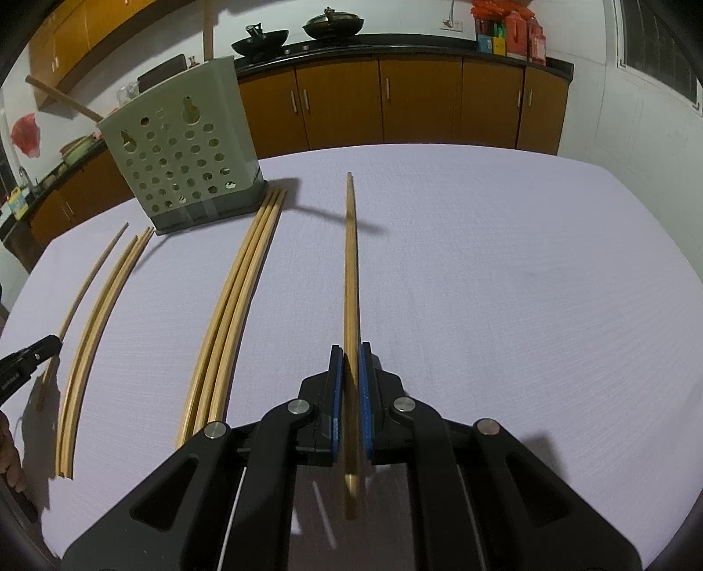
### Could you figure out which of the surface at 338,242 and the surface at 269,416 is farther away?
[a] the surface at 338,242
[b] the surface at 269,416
a

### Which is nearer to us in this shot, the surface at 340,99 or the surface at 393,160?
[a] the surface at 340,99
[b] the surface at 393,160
b

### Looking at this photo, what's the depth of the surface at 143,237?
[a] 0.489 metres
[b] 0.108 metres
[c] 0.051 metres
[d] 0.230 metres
d

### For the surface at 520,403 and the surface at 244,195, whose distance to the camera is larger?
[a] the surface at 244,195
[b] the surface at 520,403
a

